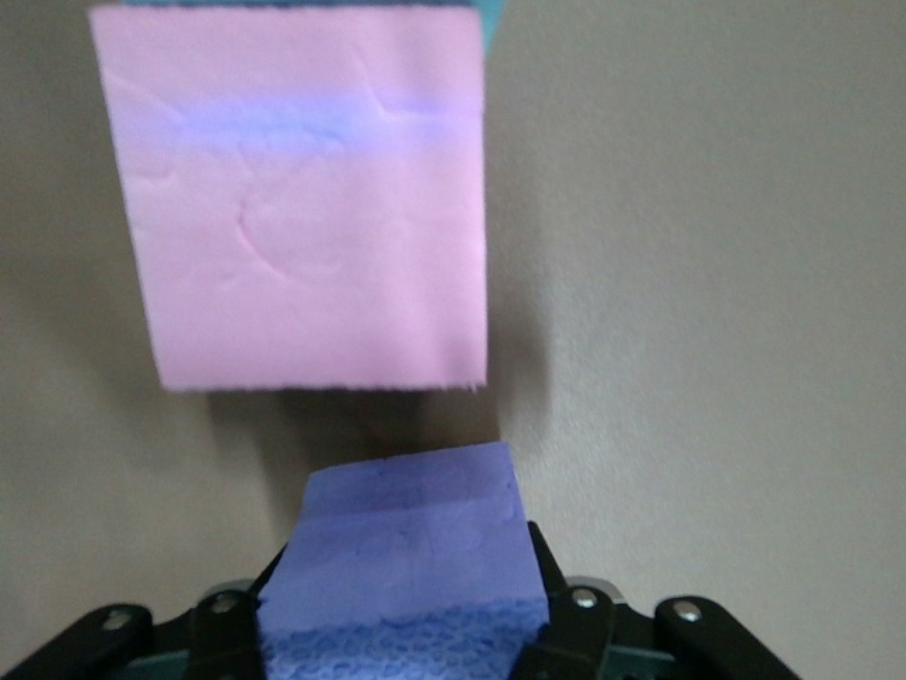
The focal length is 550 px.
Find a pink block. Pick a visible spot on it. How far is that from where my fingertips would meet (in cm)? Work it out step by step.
Where the fingertips would meet: pixel (420, 541), depth ~ 16.4 cm
Pink block: pixel (300, 159), depth ~ 9.1 cm
Forward = object depth - fingertip depth = 9.1 - 16.4 = -7.3 cm
Right of the fingertips ~ -1.5 cm
Down from the fingertips ~ -9.0 cm
Total distance = sqrt(forward**2 + right**2 + down**2) = sqrt((-7.3)**2 + (-1.5)**2 + (-9.0)**2) = 11.7 cm
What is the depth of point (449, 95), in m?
0.09
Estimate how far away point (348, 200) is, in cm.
9.3
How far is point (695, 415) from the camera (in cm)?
17.0
